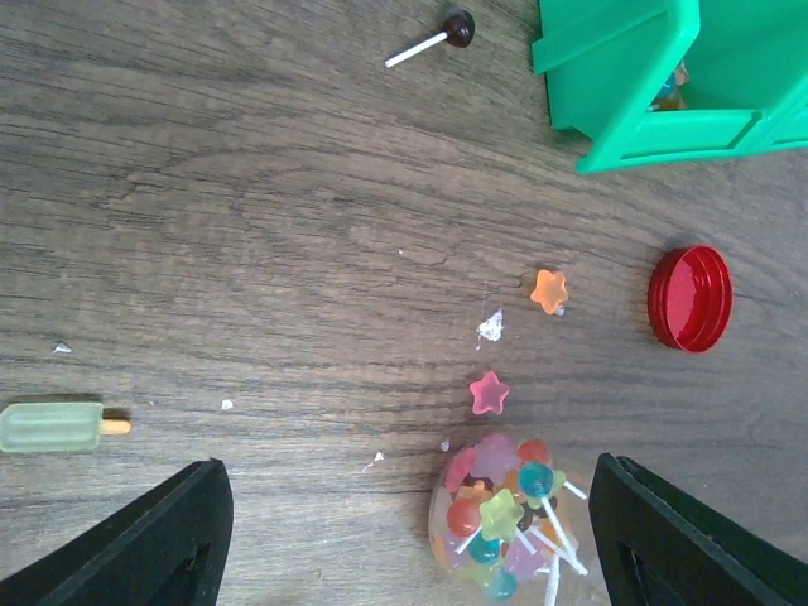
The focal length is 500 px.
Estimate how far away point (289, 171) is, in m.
0.187
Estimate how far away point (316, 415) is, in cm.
19.9
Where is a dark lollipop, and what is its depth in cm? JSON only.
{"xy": [453, 28], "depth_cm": 20.5}
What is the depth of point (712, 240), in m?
0.315
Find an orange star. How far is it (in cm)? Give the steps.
Position in the image: (549, 288)
Endpoints: (543, 311), (557, 270)
Apparent size = √((557 − 543)² + (311 − 270)²) = 43 px
Physical size ≈ 2.1 cm
Depth = focal length × physical size / apparent size = 500 × 2.1 / 43 = 24.4 cm
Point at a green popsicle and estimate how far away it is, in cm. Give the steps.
Position in the image: (51, 428)
Endpoints: (64, 401), (66, 450)
Apparent size = √((66 − 64)² + (450 − 401)²) = 49 px
Physical size ≈ 1.6 cm
Depth = focal length × physical size / apparent size = 500 × 1.6 / 49 = 16.3 cm
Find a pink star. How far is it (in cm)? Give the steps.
Position in the image: (489, 393)
Endpoints: (488, 371), (491, 413)
Apparent size = √((491 − 488)² + (413 − 371)²) = 42 px
Physical size ≈ 2.0 cm
Depth = focal length × physical size / apparent size = 500 × 2.0 / 42 = 23.8 cm
